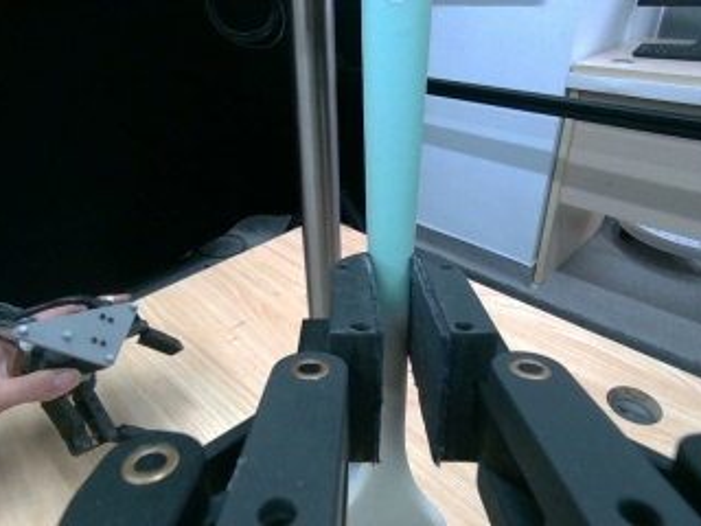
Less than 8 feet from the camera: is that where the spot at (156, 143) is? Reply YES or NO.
YES

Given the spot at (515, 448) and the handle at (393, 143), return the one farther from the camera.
the handle at (393, 143)

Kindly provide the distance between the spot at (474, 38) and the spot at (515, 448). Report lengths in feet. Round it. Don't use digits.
five feet

